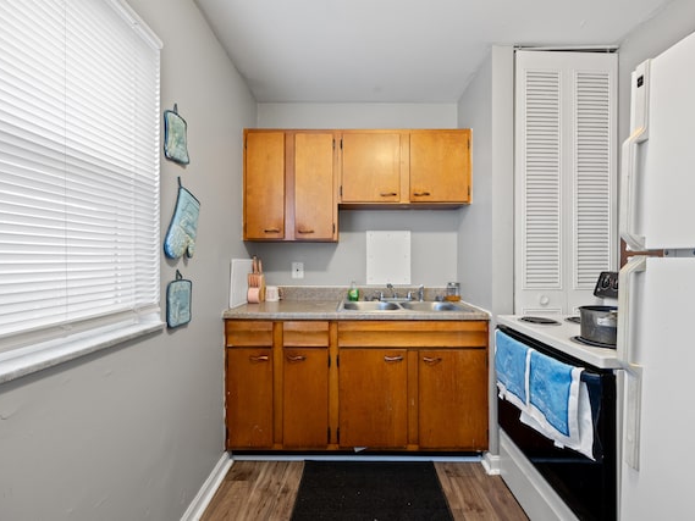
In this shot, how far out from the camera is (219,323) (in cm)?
207

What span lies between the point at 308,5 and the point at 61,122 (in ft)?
4.31

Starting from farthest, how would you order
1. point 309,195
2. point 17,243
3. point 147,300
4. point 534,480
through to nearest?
point 309,195
point 534,480
point 147,300
point 17,243

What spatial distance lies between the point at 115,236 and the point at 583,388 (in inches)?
67.8

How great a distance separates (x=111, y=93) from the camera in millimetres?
1137

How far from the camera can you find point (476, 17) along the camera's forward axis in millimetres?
1785

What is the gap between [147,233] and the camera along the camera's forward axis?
1.34m

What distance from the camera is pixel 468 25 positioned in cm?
184

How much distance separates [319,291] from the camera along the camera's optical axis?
280 cm

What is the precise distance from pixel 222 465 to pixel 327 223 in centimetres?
167

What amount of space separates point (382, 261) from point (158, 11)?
6.68 ft

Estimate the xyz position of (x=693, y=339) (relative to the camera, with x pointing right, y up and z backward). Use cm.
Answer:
(74, -17, -71)

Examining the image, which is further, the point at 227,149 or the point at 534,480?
the point at 227,149

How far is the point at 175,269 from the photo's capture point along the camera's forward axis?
1546 mm

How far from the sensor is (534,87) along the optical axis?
201 centimetres

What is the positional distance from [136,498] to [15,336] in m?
0.81

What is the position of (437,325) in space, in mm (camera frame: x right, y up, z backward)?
(567, -405, -2117)

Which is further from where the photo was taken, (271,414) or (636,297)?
(271,414)

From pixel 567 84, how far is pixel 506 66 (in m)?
0.38

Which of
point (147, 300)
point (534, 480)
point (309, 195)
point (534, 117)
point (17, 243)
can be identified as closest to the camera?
point (17, 243)

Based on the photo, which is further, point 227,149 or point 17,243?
point 227,149

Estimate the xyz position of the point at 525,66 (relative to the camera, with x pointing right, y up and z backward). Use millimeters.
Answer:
(1068, 1159, -2014)

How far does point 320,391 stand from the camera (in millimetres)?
2139
